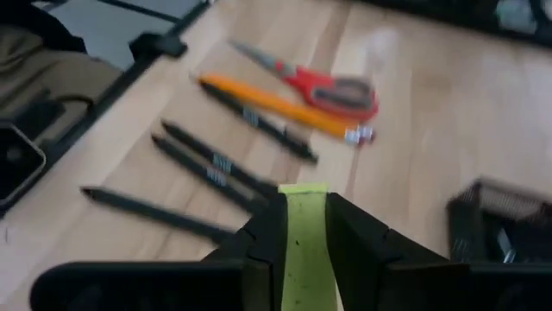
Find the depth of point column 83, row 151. The depth of point column 83, row 151 is 22.4cm.
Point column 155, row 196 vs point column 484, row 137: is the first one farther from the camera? nope
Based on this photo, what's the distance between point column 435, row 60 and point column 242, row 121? The actual distance between point column 435, row 60 and point column 242, row 121 is close to 26.8cm.
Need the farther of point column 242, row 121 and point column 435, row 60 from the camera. Of point column 242, row 121 and point column 435, row 60, the camera is farther from point column 435, row 60.
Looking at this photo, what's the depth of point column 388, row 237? Along the camera's viewing axis, point column 388, row 237 is 6.8cm out.
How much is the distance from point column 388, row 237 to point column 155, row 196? In the real scene, point column 388, row 237 and point column 155, row 196 are separated by 18.4cm, point to point.
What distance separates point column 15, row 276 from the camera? The camera sees point column 15, row 276 at a depth of 16.9cm.
